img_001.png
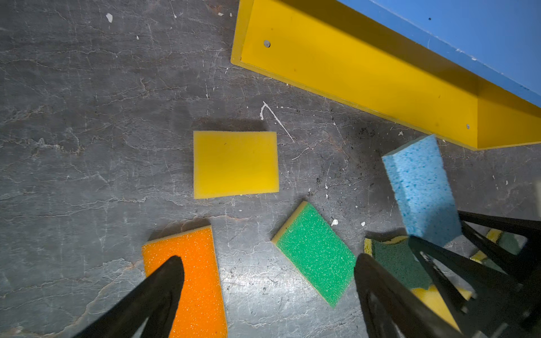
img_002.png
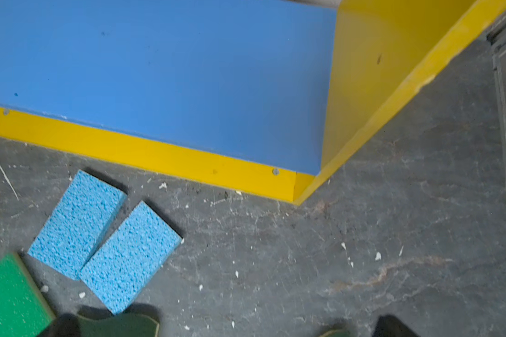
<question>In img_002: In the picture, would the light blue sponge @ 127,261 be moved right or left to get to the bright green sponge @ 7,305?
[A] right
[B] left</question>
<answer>[B] left</answer>
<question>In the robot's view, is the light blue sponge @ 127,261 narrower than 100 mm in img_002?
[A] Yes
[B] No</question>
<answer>[A] Yes</answer>
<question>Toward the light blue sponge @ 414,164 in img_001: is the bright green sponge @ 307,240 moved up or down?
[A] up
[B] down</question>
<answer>[A] up</answer>
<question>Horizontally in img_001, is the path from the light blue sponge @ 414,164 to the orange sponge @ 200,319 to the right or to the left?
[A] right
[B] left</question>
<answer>[B] left</answer>
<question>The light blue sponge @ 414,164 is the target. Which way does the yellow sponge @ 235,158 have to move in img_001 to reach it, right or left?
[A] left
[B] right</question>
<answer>[B] right</answer>
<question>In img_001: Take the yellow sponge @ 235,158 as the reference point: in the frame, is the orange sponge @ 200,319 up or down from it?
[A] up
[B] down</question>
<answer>[B] down</answer>
